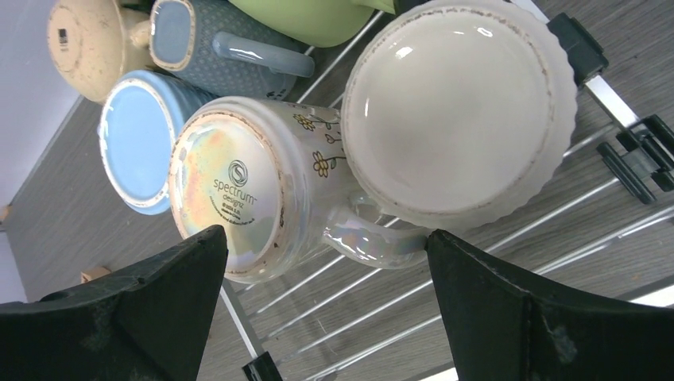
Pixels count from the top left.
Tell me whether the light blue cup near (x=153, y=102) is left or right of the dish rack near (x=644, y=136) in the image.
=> Left.
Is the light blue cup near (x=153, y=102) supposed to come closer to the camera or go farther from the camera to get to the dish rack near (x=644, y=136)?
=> Closer.
